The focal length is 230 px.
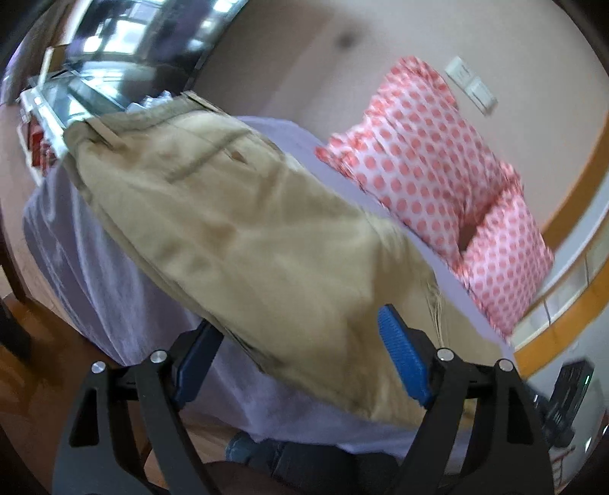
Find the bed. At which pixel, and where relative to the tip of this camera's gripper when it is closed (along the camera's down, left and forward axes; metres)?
(113, 297), offset (0.000, 0.137, -0.005)

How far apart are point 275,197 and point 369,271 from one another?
0.087m

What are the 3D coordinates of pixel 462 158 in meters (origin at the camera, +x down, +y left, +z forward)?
(-0.241, -0.422, 0.482)

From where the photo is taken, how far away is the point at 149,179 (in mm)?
100

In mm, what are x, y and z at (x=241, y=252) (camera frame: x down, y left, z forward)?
(1, 30, 113)

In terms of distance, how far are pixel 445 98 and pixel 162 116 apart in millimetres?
689

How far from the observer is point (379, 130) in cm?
46.6

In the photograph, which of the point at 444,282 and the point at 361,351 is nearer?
the point at 361,351

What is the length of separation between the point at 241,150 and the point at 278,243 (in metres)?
0.090

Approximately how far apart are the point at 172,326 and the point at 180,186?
0.090 metres

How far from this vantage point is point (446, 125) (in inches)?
18.27

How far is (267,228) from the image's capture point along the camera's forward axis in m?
0.142

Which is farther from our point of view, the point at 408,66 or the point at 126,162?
the point at 408,66

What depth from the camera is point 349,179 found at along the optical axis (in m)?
0.460

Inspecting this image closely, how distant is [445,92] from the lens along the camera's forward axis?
47.3 centimetres

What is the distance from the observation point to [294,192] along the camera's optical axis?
7.17 inches

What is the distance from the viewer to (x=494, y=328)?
0.549 m
